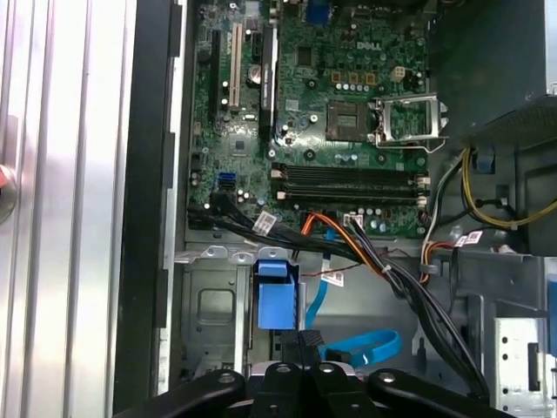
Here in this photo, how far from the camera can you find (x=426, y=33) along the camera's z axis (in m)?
0.370

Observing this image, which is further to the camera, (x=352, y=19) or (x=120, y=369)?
(x=352, y=19)

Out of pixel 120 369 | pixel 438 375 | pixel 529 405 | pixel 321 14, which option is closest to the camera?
pixel 120 369

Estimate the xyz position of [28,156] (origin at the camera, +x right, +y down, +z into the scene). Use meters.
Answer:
(-0.256, -0.058, 0.352)

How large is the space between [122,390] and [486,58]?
0.352 m

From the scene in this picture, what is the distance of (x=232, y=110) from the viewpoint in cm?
34.8

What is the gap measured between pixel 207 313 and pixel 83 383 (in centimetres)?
14.2

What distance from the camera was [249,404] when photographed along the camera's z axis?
105 millimetres

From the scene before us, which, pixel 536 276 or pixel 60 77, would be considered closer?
pixel 536 276

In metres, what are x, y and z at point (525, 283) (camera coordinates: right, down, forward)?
(0.165, 0.047, 0.227)

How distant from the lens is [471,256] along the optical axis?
280mm

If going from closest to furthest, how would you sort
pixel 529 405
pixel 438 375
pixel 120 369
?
pixel 120 369, pixel 529 405, pixel 438 375

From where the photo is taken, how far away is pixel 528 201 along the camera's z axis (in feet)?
1.184

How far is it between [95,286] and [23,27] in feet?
0.929

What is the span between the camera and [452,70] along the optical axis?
1.087 ft

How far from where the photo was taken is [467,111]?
30.7cm

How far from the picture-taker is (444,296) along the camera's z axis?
0.302 m

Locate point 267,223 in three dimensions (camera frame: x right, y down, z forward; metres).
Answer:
(-0.007, 0.008, 0.274)

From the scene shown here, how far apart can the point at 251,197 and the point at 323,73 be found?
0.149 metres

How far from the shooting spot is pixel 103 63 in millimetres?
364

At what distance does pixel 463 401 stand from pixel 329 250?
0.196 meters

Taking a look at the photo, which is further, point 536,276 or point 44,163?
point 44,163

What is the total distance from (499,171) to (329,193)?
0.199m
